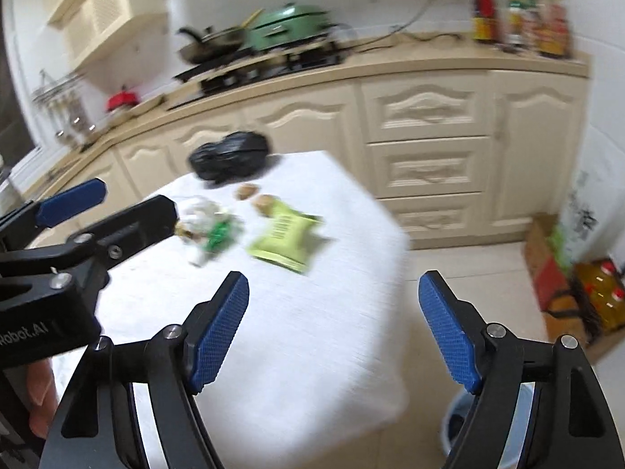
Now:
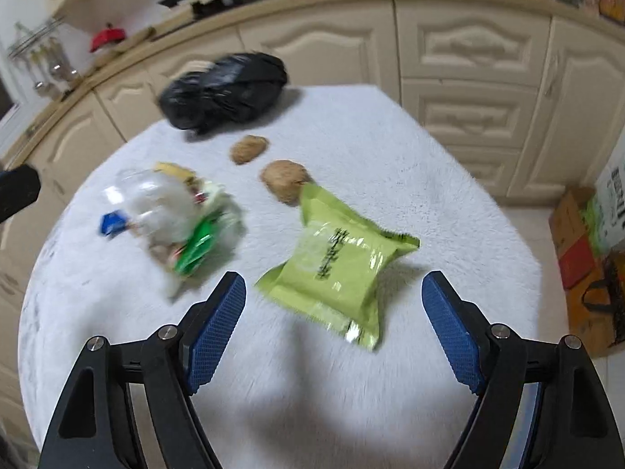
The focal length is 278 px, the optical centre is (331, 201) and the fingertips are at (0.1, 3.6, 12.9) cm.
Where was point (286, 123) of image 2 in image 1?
[270, 177]
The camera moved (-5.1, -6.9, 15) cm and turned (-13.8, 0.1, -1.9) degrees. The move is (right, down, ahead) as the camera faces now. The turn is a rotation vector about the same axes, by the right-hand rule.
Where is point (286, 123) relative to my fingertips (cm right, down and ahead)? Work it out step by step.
In image 1: (270, 177)
Lens distortion: small
Corrected for the turn = (270, 177) rotated by (13.8, -0.1, 1.9) degrees = (268, 105)
Parallax in x = 268 - 286 = -18 px
Pixels from centre = 268 - 331 = -63 px
Depth = (focal length × move right - pixels from centre × move ahead) / parallax = (278 × (-5.1) - (-63) × 15) / (-18) = (-1417.8 - (-945)) / (-18) = -472.8 / (-18) = 26.3 cm
Right of the camera ≈ -4.4 cm
Down from the camera ≈ -7.6 cm
From the fingertips = (right, down, depth) - fingertips = (-4.4, -7.6, 26.3) - (0.1, 3.6, 12.9) = (-4.5, -11.2, 13.4) cm
If I closed now, would that point be between the fingertips? no
